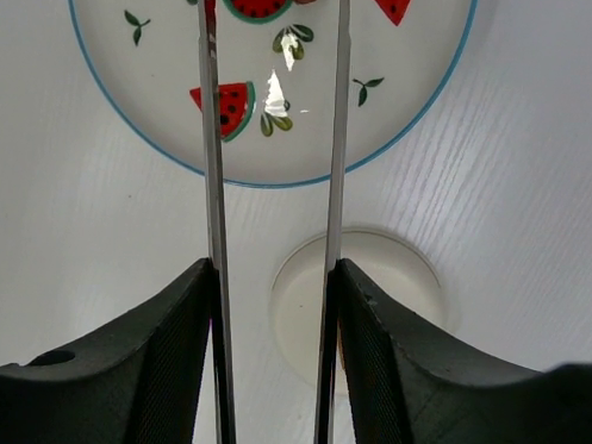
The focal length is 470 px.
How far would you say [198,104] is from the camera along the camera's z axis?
0.257 metres

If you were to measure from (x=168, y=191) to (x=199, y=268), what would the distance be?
0.526 feet

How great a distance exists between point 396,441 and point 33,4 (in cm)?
29.0

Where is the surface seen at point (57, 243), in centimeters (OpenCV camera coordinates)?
(-15.9, 1.4, 30.7)

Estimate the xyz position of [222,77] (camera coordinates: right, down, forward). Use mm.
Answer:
(-40, -79, 252)

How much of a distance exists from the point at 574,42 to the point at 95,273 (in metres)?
0.312

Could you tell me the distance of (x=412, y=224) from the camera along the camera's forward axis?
0.275 meters

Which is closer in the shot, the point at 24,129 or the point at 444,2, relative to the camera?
the point at 444,2

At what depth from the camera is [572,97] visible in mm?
242

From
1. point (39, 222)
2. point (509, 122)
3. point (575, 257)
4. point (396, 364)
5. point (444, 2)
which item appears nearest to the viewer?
point (396, 364)

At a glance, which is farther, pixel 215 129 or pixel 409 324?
pixel 215 129

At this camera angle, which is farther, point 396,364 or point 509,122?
point 509,122

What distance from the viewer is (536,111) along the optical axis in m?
0.246

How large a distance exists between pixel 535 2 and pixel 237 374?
11.18 inches

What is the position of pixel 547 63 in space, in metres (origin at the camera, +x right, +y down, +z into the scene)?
(0.129, -0.081, 0.238)

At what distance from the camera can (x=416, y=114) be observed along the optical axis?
0.783 ft

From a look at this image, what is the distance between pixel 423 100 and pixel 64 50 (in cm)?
20.4

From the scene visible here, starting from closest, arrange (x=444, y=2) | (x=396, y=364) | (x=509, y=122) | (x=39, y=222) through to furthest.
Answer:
(x=396, y=364), (x=444, y=2), (x=509, y=122), (x=39, y=222)

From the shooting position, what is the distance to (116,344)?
3.25 inches

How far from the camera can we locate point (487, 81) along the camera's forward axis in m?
0.244

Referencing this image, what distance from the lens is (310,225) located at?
0.282 meters

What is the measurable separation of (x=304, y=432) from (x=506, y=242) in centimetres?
19.1

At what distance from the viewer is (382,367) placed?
0.090 m
